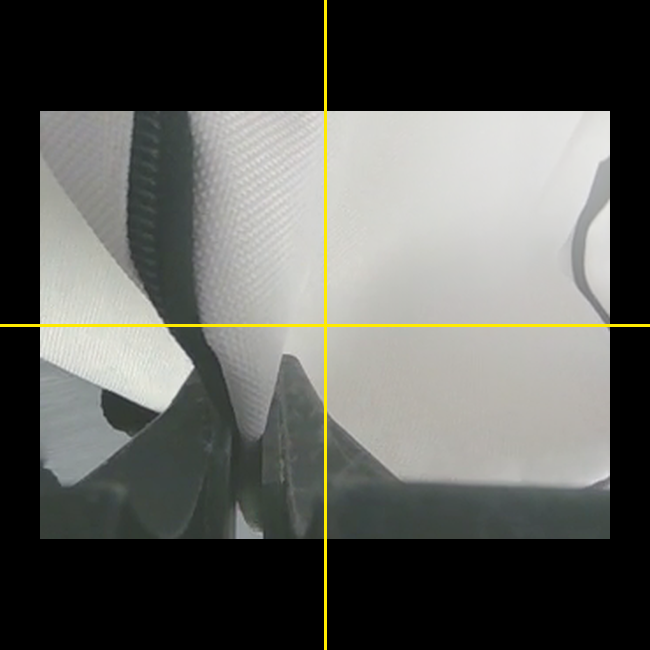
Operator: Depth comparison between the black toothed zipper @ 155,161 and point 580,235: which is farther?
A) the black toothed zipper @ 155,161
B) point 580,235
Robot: B
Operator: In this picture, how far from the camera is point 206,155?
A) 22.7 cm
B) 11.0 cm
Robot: B
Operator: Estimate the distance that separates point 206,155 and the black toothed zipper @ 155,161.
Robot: 0.8 cm
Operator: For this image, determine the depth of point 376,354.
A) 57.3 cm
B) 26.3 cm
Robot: B
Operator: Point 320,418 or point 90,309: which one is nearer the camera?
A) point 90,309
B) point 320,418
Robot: B
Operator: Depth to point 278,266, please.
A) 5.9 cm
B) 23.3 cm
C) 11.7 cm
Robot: C
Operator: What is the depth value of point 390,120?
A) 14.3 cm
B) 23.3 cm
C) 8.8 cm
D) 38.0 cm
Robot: B
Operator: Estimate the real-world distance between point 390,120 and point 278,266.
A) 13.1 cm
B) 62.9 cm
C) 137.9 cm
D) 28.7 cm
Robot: A
